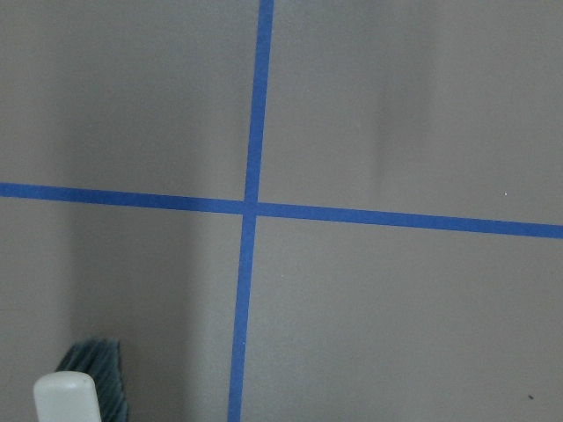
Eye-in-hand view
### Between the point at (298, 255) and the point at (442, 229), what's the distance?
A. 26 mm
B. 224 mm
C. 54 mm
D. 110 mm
D.

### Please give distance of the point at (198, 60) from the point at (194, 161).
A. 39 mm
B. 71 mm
B.

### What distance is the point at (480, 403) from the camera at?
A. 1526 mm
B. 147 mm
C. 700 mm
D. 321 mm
D.

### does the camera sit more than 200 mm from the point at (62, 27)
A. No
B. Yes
B.

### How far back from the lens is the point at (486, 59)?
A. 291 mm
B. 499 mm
A.

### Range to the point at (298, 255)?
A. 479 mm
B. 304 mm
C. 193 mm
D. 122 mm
B.

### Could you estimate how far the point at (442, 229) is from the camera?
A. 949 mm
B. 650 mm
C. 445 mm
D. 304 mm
D.

